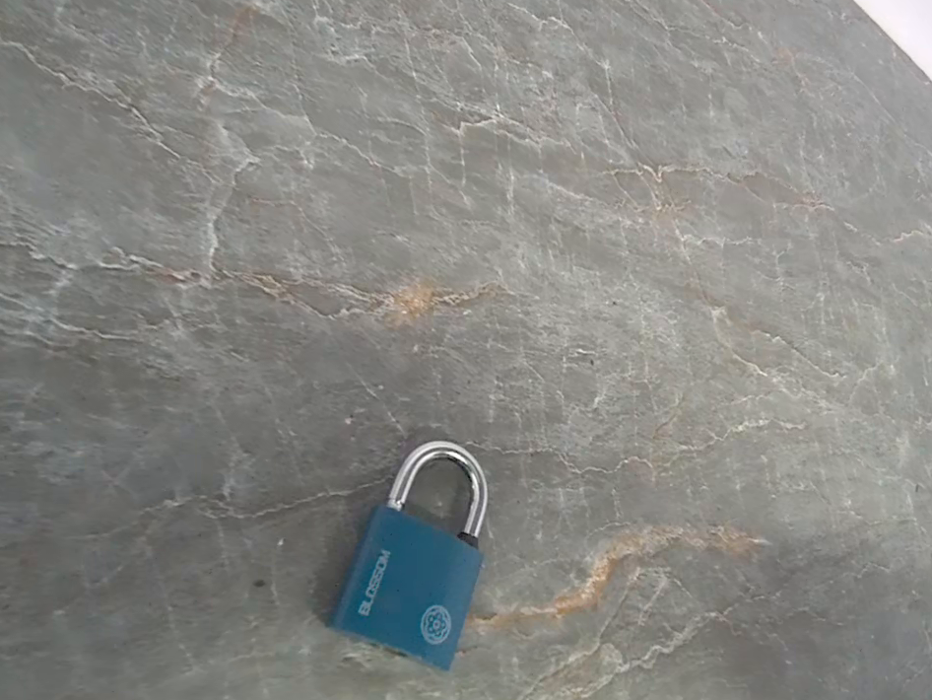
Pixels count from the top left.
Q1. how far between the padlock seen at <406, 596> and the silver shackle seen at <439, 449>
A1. Roughly 0.047 m in a straight line.

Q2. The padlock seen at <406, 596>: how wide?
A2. Probably around 0.036 m.

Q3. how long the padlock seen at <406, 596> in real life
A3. 0.063 m.

